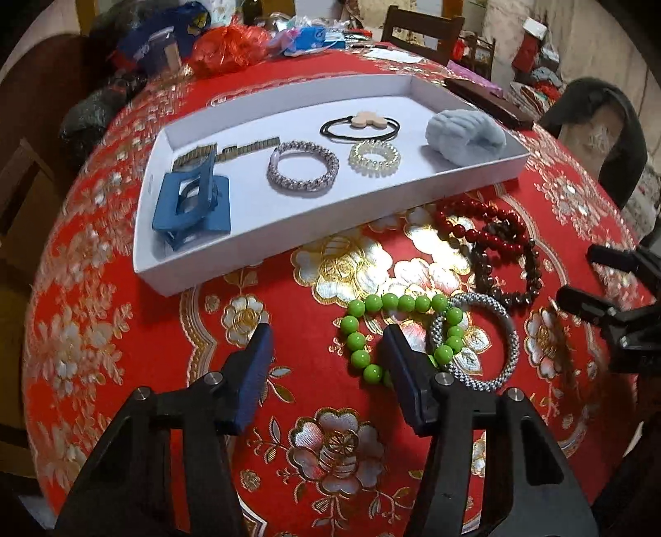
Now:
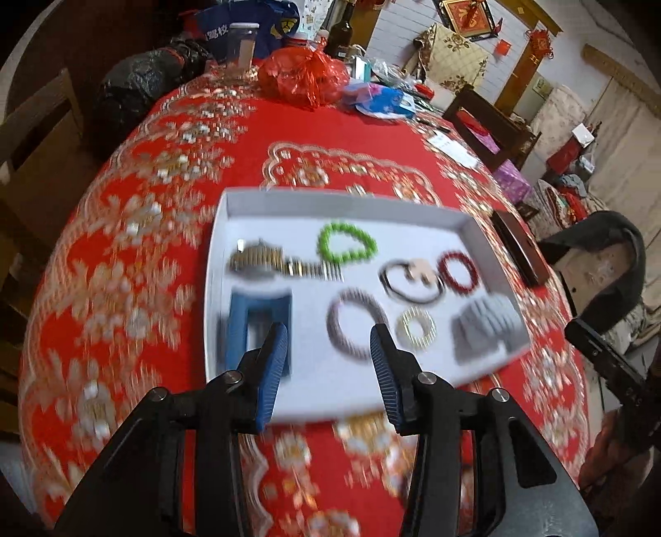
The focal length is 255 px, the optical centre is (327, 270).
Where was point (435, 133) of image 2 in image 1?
[371, 50]
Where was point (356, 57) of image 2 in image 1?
[276, 22]
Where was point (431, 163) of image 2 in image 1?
[369, 66]
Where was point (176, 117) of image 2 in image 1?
[127, 124]
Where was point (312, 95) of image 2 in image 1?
[238, 58]
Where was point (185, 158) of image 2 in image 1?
[137, 140]
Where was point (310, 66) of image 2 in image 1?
[228, 39]
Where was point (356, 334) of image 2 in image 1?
[303, 177]
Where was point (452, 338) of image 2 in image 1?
[428, 162]
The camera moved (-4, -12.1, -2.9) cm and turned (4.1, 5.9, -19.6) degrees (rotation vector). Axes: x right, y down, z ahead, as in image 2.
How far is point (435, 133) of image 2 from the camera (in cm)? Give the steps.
Match in image 1: (371, 50)
Lens distortion: too large to triangulate
Depth by eye ≈ 58.1 cm
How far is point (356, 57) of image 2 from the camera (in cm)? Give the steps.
Match in image 1: (276, 22)
Lens distortion: too large to triangulate
Depth by eye ≈ 62.6 cm
